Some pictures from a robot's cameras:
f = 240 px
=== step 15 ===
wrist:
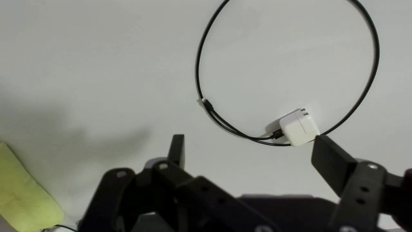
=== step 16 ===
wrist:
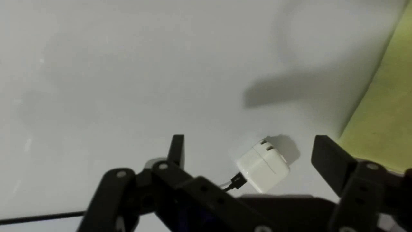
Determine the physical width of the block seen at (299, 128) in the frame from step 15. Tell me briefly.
The width of the block seen at (299, 128) in the frame from step 15 is 47 millimetres.
